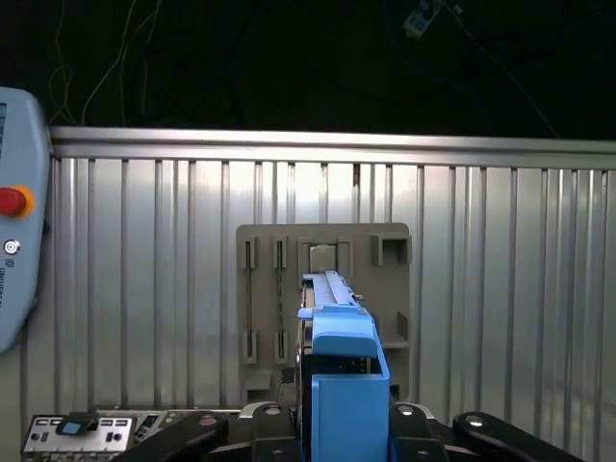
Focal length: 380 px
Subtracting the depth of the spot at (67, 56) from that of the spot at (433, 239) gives -778 mm.
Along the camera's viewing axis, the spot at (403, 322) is 440 mm out.
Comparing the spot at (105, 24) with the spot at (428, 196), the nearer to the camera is the spot at (428, 196).
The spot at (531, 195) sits 477 mm from the camera.
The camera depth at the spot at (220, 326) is 463 mm.
